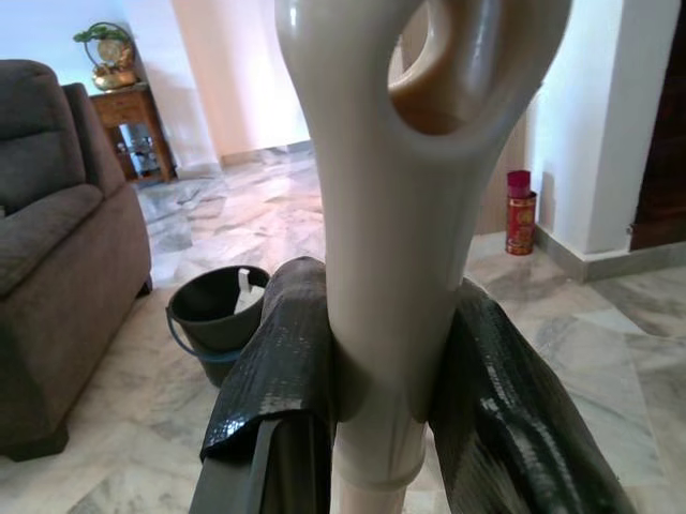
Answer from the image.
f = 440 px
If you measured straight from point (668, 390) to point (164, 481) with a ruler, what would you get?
around 115.3 cm
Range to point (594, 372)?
around 103.8 cm
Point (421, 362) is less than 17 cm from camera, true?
yes
